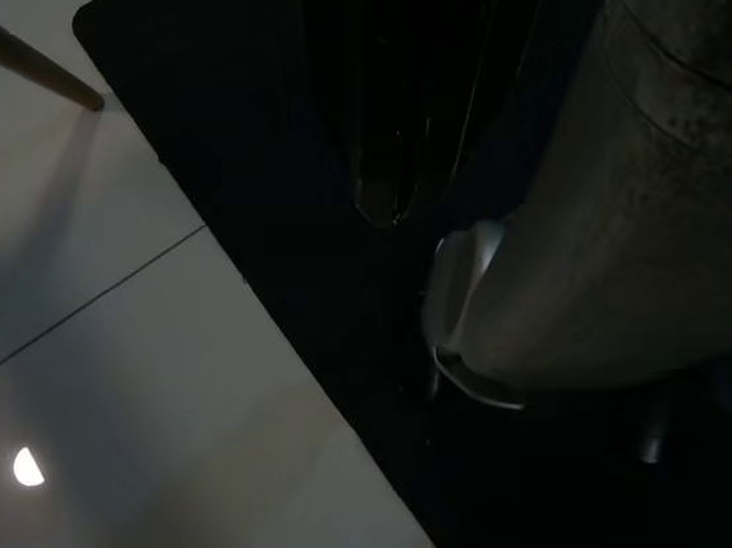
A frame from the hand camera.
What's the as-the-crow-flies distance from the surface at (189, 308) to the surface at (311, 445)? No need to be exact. ~225 mm
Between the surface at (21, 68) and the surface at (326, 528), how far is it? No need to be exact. ~594 mm
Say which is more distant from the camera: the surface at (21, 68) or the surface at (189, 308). the surface at (189, 308)
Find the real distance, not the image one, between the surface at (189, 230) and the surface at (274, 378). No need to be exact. ~222 mm
